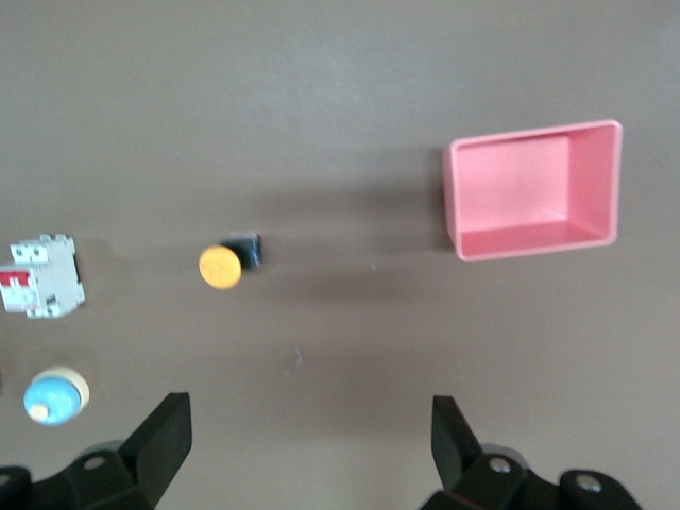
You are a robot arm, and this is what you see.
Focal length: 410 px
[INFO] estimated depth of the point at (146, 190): 43.3 cm
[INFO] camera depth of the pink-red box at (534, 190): 43.0 cm
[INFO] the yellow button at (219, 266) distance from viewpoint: 37.7 cm
